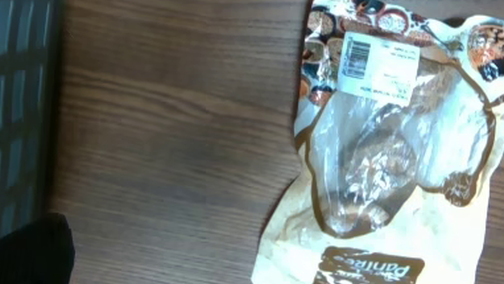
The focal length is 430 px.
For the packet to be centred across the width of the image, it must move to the left.
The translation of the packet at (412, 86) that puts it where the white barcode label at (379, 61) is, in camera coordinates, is 2.2 centimetres to the left, 1.6 centimetres up and 0.3 centimetres back.
